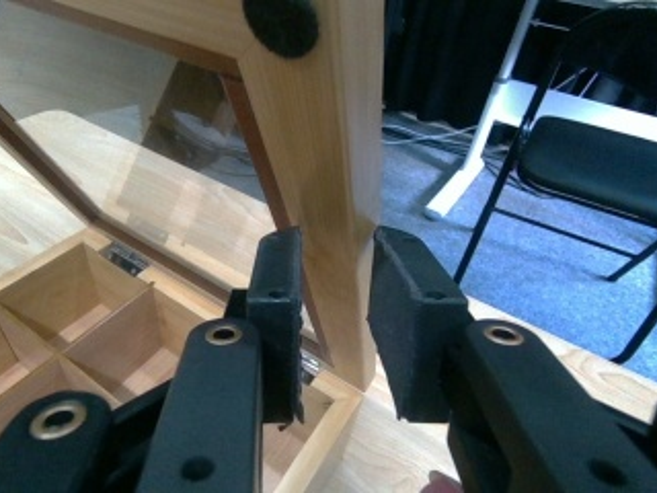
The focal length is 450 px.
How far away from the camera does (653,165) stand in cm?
107.2

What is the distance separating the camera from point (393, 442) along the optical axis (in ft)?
0.989

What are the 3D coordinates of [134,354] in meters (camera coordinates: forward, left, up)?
(0.293, 0.132, -0.073)

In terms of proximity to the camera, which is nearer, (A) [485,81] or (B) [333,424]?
(B) [333,424]

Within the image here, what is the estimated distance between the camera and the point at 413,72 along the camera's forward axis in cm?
202.8

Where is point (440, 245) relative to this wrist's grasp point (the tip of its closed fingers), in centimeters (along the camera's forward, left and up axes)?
(135.6, -35.6, 1.0)

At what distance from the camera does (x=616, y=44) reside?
2.761 ft

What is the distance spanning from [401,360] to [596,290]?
60.14 inches

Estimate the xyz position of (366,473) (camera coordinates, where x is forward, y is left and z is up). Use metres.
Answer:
(0.283, -0.023, -0.143)

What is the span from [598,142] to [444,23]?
38.41 inches

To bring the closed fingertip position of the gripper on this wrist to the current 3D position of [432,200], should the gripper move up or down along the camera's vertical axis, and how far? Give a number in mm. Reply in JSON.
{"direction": "up", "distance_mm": 169}

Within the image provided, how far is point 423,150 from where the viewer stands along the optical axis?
195.0 cm

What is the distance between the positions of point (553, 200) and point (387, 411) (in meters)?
1.674

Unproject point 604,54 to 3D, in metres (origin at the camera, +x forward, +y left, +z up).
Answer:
(0.861, -0.507, 0.355)

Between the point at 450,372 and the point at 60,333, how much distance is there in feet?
1.069

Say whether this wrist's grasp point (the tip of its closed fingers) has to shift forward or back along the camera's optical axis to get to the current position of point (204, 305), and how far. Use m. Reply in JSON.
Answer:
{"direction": "forward", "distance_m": 0.159}

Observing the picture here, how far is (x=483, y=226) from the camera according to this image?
1133 mm

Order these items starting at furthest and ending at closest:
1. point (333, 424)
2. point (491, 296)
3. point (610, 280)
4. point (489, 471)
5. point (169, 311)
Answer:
point (610, 280) > point (491, 296) > point (169, 311) > point (333, 424) > point (489, 471)

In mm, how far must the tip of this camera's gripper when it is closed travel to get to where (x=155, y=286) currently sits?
200

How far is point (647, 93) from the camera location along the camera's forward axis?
85.4 centimetres

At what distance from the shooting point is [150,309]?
287 mm

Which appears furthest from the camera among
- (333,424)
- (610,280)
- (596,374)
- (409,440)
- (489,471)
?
(610,280)

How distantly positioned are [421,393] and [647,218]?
1.088 meters

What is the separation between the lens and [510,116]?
1628 millimetres

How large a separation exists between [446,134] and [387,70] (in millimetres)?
394

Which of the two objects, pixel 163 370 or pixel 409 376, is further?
pixel 163 370

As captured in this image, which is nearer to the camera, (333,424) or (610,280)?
(333,424)
